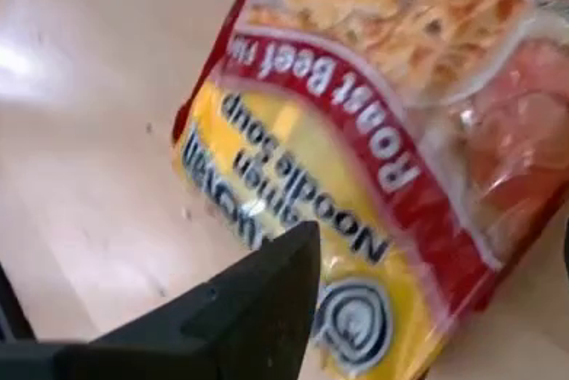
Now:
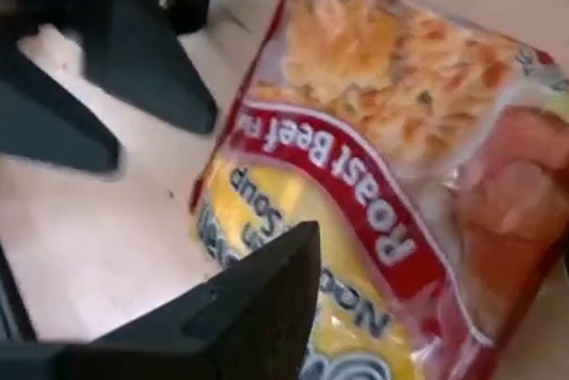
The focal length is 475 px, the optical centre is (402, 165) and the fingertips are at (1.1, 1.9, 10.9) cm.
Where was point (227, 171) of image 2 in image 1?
[217, 97]
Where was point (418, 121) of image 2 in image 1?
[427, 51]
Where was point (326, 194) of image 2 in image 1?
[326, 121]
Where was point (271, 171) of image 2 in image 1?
[266, 97]
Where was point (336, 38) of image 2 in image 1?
out of view
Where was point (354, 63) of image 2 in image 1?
out of view
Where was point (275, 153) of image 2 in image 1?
[270, 80]
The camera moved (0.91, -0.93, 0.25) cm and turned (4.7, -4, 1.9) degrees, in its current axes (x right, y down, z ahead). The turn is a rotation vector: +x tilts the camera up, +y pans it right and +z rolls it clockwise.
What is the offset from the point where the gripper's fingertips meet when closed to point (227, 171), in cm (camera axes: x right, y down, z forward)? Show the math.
In image 1: (217, 97)
Lens distortion: small
Without the rotation = (217, 97) rotated by (-4.7, 4, -1.9) degrees = (254, 143)
Disparity in y = 143 - 171 = -28 px
Pixels from centre = 143 - 165 = -22 px
Depth = (focal length * move down - pixels from centre * move ahead) / disparity = (475 * (-0.93) - (-22) * 0.25) / (-28) = (-441.75 - (-5.5)) / (-28) = -436.25 / (-28) = 15.6 cm
Right of the camera = (x - centre x) * depth / focal length = (227 - 402) * 15.6 / 475 = -5.7 cm
Down from the camera = (y - centre y) * depth / focal length = (171 - 165) * 15.6 / 475 = 0.2 cm
Offset = (right, down, depth) - fingertips = (-5.7, 0.2, 15.6) - (1.1, 1.9, 10.9) = (-6.8, -1.7, 4.7) cm
Is that point where the fingertips would close? no
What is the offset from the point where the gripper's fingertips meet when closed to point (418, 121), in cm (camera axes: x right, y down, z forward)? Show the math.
In image 1: (427, 51)
Lens distortion: small
Without the rotation = (427, 51) rotated by (-4.7, 4, -1.9) degrees = (457, 90)
Disparity in x = 457 - 418 = 39 px
Pixels from centre = 457 - 402 = 55 px
Depth = (focal length * move right - pixels from centre * move ahead) / disparity = (475 * 0.91 - 55 * 0.25) / 39 = (432.25 - 13.75) / 39 = 418.5 / 39 = 10.7 cm
Right of the camera = (x - centre x) * depth / focal length = (418 - 402) * 10.7 / 475 = 0.4 cm
Down from the camera = (y - centre y) * depth / focal length = (121 - 165) * 10.7 / 475 = -1.0 cm
Offset = (right, down, depth) - fingertips = (0.4, -1.0, 10.7) - (1.1, 1.9, 10.9) = (-0.7, -2.9, -0.2) cm
Is that point where the fingertips would close? no
